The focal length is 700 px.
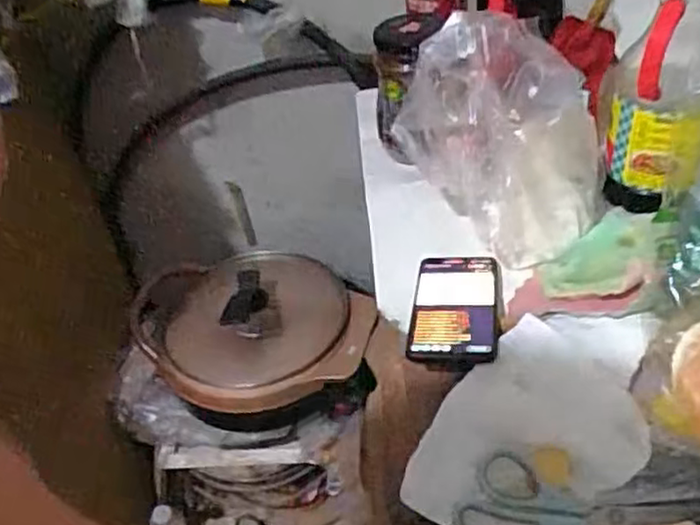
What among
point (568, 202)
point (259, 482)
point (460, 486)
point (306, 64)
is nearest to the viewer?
point (460, 486)

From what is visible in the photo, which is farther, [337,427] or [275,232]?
[275,232]

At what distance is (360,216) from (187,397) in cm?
43.1

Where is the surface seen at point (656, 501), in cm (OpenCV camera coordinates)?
(21.8, 17.0, 49.2)

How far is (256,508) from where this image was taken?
1344 millimetres

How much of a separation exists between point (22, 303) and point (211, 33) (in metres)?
0.592

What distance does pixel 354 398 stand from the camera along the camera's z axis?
1055mm

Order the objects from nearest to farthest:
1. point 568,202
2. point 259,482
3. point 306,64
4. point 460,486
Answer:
point 460,486
point 568,202
point 306,64
point 259,482

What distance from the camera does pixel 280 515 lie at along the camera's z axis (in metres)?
1.345

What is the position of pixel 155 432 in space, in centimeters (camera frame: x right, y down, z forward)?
(-31.9, 27.9, 116.4)

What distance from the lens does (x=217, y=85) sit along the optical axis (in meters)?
1.172

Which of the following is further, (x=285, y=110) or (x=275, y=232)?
(x=275, y=232)

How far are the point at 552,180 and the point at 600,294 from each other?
5.02 inches

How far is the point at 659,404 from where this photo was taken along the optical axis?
0.499 m

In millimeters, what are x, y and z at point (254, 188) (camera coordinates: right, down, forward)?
(-173, -136, 1289)

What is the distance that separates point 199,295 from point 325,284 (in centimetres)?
22.5

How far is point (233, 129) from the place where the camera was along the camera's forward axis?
1.224m

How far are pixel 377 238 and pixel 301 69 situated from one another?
37.2cm

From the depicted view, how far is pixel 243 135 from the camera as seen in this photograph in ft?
4.029

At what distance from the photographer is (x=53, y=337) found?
1285 millimetres

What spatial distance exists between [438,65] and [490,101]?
0.170 ft

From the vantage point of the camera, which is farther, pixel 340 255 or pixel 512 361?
pixel 340 255

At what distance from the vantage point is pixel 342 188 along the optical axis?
1243 mm
